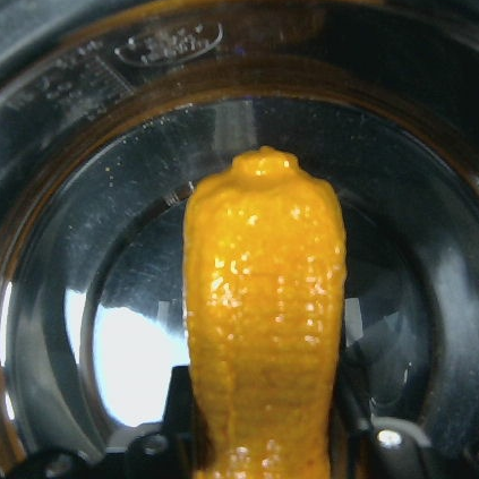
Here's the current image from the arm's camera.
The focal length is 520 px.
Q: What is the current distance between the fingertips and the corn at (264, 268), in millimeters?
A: Approximately 53 millimeters.
